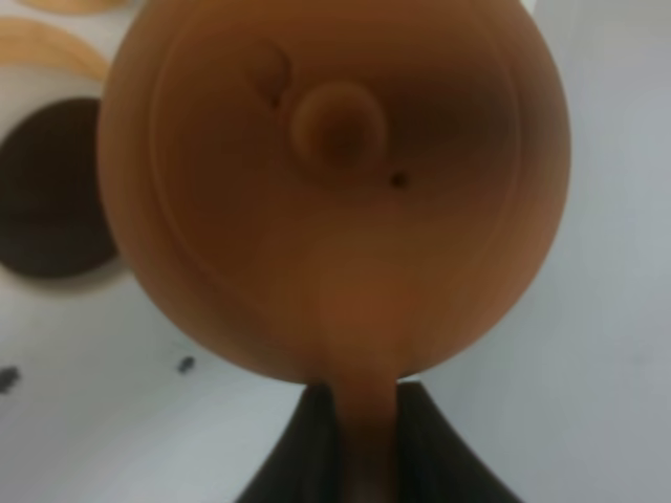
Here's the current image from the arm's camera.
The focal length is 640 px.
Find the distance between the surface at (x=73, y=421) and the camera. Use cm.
23.0 cm
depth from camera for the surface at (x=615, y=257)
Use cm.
37.5 cm
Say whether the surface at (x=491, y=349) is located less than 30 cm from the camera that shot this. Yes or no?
No
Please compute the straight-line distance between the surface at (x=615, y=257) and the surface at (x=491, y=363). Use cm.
10.6 cm
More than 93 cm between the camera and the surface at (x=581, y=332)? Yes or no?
No
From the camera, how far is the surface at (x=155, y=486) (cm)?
27.4 cm
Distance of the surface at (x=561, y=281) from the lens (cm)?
39.6 cm
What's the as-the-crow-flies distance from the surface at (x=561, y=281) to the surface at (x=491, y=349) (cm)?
6.7 cm
